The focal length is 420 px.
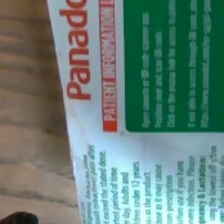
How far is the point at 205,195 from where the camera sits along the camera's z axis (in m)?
0.09

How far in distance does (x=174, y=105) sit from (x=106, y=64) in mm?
15

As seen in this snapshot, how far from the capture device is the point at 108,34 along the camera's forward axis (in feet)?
0.26

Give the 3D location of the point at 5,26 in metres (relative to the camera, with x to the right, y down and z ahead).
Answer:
(-0.026, -0.022, 0.118)

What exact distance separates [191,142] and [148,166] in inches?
0.40

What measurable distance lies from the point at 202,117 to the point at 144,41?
0.71 inches

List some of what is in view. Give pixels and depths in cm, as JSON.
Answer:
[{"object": "white Panadol box", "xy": [183, 111], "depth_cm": 8.0}]

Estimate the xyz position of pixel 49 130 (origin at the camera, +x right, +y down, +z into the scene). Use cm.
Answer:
(-1.6, 0.5, 12.6)

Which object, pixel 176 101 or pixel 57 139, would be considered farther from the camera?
pixel 57 139

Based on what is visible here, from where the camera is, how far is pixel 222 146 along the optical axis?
0.265 ft

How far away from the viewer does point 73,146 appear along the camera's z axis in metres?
0.09

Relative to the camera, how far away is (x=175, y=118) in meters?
0.08

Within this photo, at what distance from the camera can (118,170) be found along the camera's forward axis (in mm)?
88

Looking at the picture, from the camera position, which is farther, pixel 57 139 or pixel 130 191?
pixel 57 139

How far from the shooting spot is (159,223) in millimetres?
91

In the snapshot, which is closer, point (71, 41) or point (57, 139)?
point (71, 41)

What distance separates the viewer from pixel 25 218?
100mm
